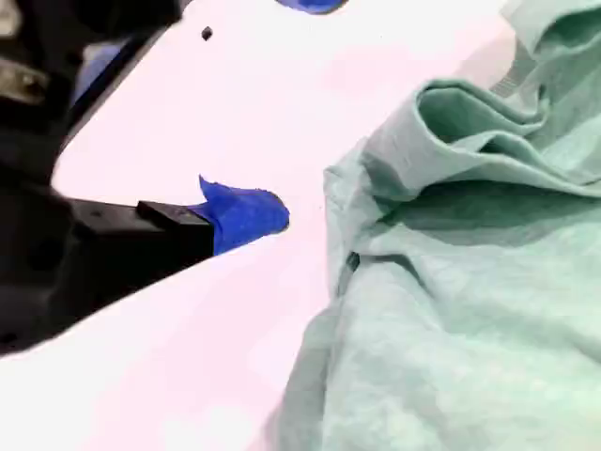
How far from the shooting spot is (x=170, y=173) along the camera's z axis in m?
0.315
